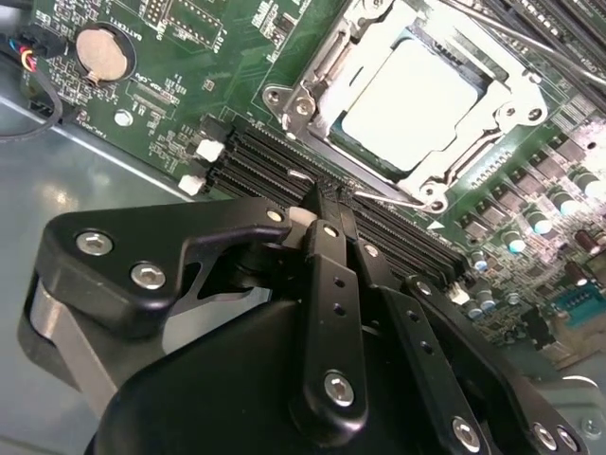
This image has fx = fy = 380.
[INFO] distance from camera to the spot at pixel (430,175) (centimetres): 17.2
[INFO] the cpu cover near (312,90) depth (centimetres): 15.1
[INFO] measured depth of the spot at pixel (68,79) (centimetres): 16.0
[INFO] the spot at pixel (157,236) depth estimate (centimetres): 8.0
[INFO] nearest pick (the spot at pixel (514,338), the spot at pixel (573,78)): spot at pixel (573,78)
